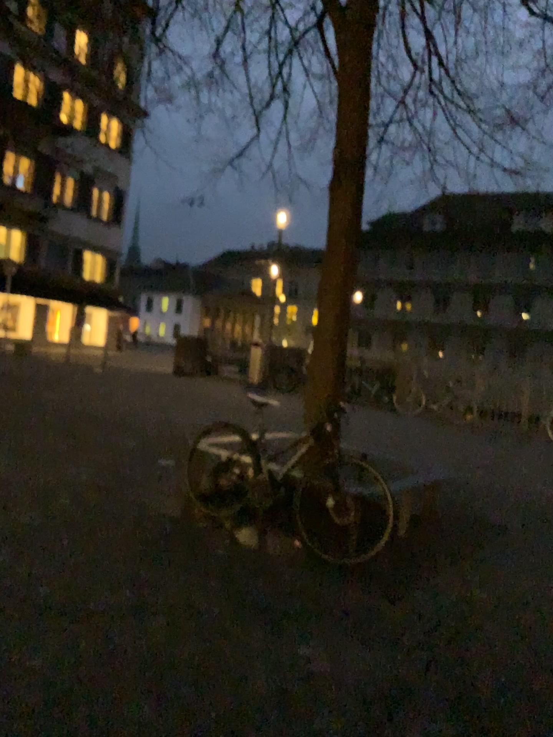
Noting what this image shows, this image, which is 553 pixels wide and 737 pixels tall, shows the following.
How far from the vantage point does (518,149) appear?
14.2 ft

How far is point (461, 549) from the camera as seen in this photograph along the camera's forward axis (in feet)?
14.7

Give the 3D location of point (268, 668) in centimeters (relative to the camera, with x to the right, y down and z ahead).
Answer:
(-3, 124, 250)

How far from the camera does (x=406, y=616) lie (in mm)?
3213

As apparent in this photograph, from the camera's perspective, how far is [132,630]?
267 centimetres

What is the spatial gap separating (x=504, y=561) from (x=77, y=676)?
3.14 meters

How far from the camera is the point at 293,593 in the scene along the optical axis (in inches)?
131

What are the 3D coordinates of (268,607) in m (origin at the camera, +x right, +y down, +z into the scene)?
(-0.04, 1.23, 3.08)

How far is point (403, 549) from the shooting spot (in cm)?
433

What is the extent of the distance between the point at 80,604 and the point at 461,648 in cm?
179

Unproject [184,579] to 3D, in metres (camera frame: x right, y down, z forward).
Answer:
(-0.48, 1.15, 3.28)

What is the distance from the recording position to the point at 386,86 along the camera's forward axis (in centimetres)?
384

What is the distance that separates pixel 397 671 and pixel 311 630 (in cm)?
44

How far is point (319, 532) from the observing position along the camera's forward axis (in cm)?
442

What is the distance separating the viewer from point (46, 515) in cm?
394
